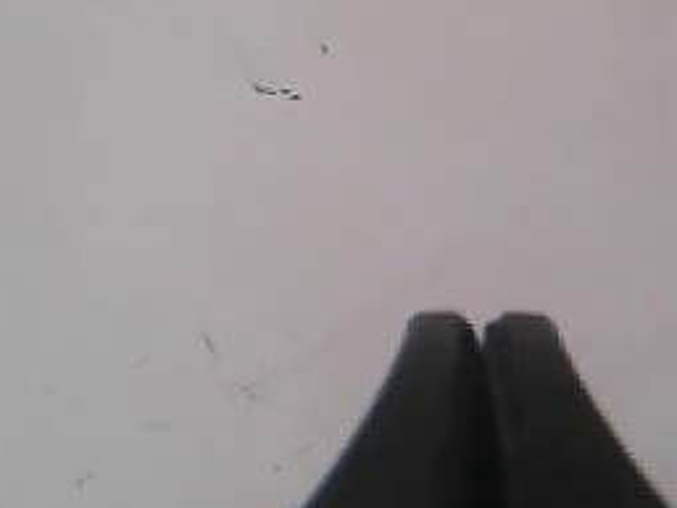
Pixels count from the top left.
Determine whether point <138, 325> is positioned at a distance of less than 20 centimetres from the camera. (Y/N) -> N
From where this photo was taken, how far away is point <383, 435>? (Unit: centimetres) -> 9.5
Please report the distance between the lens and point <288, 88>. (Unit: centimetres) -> 31.3
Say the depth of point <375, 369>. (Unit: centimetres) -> 26.0
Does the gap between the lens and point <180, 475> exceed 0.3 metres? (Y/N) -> N
